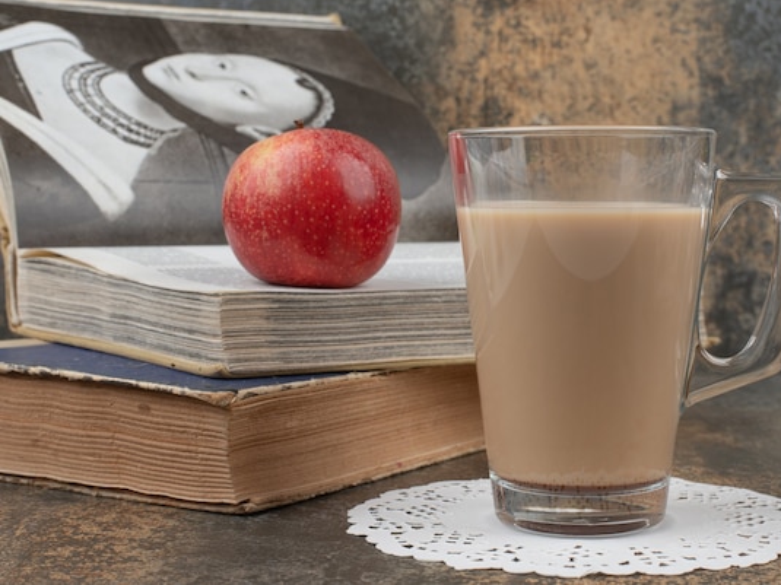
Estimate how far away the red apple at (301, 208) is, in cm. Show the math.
Endpoints: (221, 208), (402, 208)
Physical span ≈ 6.6 cm
Span in the image = 402 - 221 = 181 px
Focal length ≈ 1950 px
Distance from the camera = focal length * physical span / span in the image = 1950 * 6.6 / 181 = 71.1 cm
